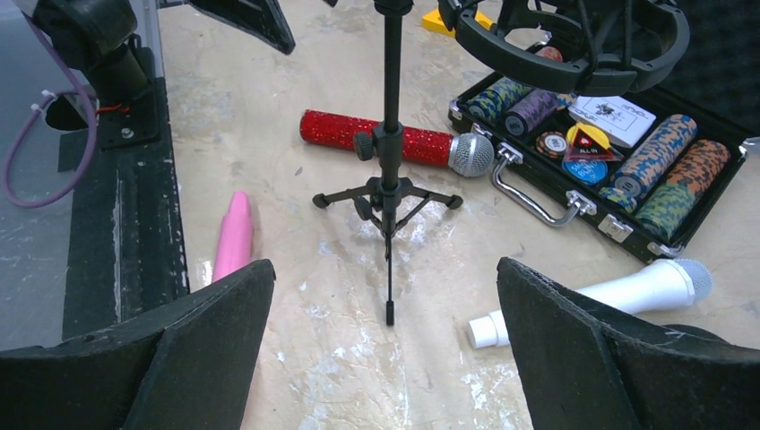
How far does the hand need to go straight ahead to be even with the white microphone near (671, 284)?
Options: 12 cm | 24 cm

12 cm

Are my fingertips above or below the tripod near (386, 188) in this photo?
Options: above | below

below

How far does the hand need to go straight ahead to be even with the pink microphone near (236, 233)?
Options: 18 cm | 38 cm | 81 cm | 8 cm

18 cm

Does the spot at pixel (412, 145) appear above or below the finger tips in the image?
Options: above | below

above

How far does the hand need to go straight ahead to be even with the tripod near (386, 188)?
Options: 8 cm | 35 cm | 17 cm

17 cm

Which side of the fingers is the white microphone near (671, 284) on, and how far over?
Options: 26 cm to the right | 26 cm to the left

26 cm to the right

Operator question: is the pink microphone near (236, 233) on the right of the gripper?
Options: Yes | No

No

